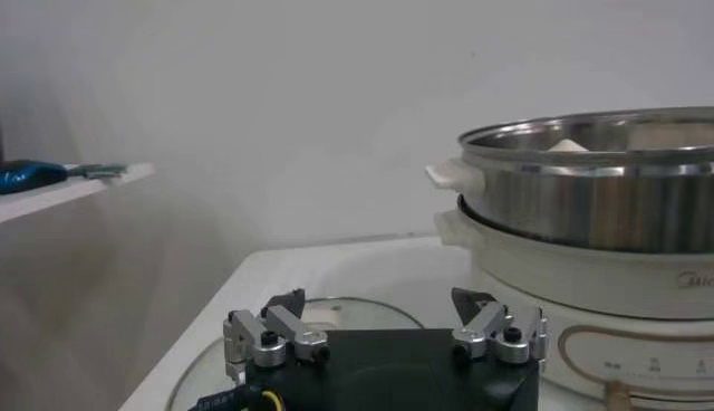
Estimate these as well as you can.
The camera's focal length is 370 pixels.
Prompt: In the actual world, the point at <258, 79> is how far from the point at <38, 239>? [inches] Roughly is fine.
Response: Estimated: 24 in.

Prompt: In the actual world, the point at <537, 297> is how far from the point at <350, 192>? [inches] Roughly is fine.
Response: Estimated: 18 in.

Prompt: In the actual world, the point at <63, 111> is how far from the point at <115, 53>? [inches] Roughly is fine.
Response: Estimated: 6 in.

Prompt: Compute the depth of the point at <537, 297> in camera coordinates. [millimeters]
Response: Maybe 321 mm.

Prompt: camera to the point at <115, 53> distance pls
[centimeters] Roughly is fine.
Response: Somewhere near 66 cm.

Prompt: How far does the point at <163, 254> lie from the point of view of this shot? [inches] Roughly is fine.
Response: It's 31 in away.

